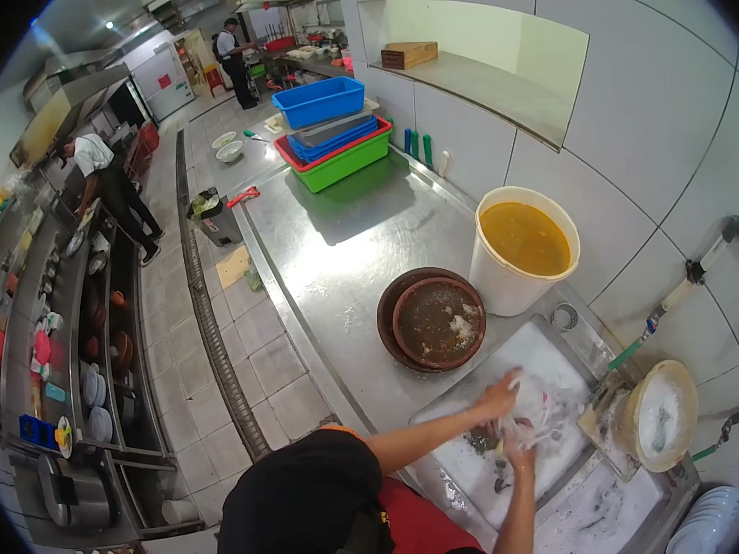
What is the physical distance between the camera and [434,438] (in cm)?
41.4

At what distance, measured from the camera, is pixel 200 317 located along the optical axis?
72.98 inches

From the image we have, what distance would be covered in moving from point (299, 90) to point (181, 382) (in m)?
1.91

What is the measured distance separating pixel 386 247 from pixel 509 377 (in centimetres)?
50.5

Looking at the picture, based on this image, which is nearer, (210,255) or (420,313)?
(420,313)

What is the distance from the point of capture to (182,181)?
2925 millimetres

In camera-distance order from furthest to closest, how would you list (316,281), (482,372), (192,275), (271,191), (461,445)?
1. (192,275)
2. (271,191)
3. (316,281)
4. (482,372)
5. (461,445)

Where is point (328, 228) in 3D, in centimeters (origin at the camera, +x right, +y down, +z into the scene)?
(-13.6, -15.9, 92.2)

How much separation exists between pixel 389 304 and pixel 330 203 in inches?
19.85

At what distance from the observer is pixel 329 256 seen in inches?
33.96

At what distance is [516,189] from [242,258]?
78.63 inches

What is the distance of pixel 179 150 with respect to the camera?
11.176ft

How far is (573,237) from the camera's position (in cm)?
49.0

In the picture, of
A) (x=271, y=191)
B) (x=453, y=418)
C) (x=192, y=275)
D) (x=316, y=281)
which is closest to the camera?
(x=453, y=418)

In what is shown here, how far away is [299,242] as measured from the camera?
0.91 meters

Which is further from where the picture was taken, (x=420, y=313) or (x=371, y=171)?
(x=371, y=171)

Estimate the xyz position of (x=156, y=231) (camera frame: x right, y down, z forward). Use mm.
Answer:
(-2326, -522, 2430)

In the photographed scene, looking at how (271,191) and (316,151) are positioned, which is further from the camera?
(271,191)

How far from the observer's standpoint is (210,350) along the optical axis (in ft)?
5.59

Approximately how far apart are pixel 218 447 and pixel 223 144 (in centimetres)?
176.1

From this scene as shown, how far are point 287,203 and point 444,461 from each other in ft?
3.23

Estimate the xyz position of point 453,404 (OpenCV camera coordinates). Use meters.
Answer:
(0.208, 0.317, 0.638)

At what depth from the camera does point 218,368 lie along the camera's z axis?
1648 mm
